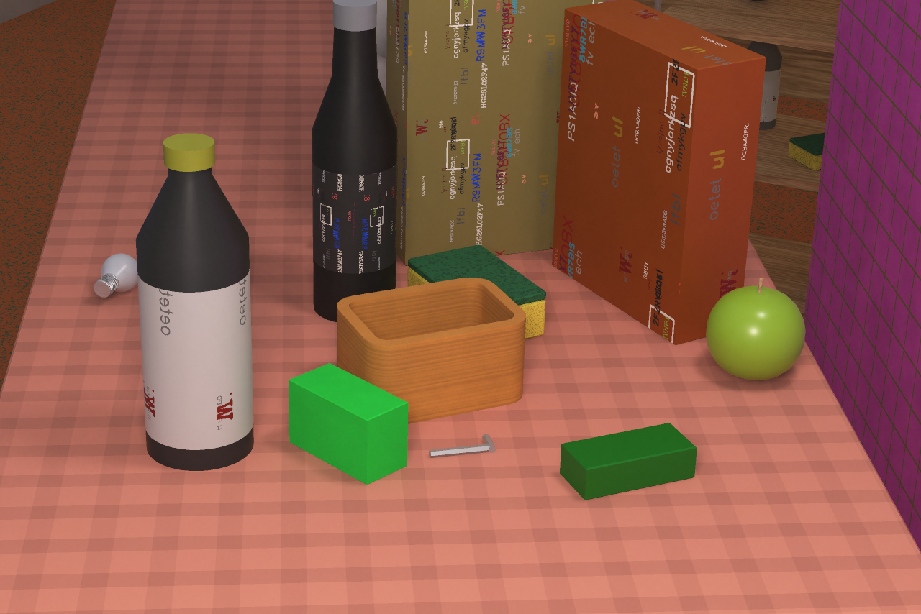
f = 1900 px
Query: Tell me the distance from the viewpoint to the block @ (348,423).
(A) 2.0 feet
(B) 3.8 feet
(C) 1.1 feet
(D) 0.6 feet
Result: B
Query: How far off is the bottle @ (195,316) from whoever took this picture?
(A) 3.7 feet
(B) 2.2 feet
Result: A
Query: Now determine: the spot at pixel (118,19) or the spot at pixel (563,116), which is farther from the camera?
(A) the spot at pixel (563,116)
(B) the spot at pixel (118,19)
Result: B
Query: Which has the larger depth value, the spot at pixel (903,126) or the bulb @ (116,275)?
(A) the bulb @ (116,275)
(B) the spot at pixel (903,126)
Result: B
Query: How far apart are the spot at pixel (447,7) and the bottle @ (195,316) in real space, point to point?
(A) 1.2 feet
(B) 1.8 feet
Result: A
